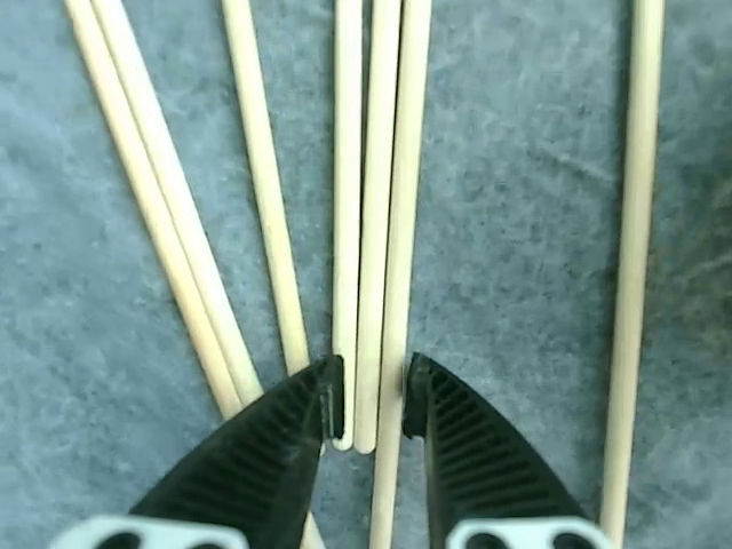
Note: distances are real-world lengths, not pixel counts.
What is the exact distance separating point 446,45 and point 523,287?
2.27 inches

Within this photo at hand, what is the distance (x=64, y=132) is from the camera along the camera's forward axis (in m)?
0.117

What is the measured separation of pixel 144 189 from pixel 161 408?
0.054 m

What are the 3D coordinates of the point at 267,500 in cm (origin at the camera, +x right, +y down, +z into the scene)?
(-1.8, 3.6, 8.2)

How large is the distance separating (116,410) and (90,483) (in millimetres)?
21

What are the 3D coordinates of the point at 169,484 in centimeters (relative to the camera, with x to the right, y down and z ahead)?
(-3.4, 3.4, 8.3)

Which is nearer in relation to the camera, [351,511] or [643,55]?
[643,55]

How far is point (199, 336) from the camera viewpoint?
12.1 centimetres

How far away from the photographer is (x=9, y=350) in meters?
0.127

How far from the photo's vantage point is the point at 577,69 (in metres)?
0.114

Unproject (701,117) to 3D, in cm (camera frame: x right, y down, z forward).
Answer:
(7.2, -3.5, 11.5)

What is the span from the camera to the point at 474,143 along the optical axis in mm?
117

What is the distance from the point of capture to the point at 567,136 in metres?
0.117

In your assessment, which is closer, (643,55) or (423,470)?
(643,55)

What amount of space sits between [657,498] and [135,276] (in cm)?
14.2

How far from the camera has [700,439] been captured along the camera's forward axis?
0.427ft

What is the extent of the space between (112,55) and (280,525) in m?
0.101

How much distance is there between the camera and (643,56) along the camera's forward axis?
11.1 centimetres

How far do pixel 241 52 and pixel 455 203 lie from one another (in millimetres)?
57

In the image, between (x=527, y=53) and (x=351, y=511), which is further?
(x=351, y=511)

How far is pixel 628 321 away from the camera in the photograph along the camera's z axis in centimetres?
12.2
